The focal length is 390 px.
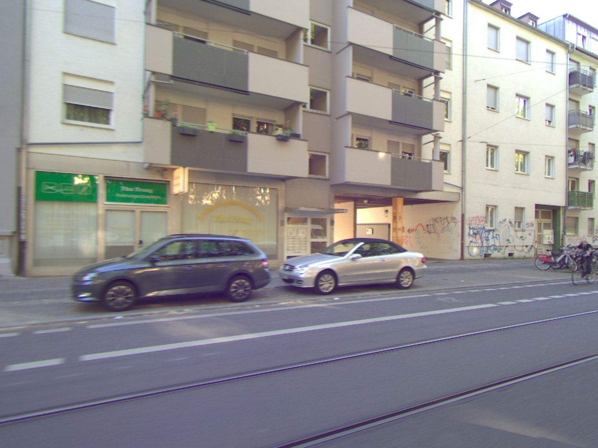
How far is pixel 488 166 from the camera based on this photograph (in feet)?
74.2

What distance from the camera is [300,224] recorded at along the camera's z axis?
16.5 metres

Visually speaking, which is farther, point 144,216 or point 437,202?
point 437,202

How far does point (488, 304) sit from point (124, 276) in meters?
7.56

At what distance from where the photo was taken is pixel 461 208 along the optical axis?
21299 millimetres

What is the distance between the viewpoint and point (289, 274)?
10.0m

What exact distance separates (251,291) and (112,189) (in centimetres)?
662

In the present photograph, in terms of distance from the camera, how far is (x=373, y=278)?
10.8 meters

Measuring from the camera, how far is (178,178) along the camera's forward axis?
12894 mm

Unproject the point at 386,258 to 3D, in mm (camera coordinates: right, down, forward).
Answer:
(2513, 942, 10906)

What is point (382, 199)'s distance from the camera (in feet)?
73.9

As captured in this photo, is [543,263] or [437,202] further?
[437,202]

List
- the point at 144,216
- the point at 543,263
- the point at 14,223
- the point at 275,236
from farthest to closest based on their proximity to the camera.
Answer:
the point at 543,263 → the point at 275,236 → the point at 144,216 → the point at 14,223

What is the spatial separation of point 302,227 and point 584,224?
2434 centimetres

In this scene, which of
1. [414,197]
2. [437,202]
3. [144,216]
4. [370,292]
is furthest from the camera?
[437,202]

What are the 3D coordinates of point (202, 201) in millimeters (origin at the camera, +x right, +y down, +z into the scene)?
(-3609, -803, 14691)

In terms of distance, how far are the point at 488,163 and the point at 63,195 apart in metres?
21.9

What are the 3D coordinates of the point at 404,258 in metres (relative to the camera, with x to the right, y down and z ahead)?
(3.12, 0.97, 11.24)

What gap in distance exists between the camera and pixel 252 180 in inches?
610

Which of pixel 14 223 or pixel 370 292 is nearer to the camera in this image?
pixel 370 292

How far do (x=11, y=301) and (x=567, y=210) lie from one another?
3145 centimetres

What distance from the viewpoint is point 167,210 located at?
550 inches

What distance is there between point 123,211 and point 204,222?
276cm
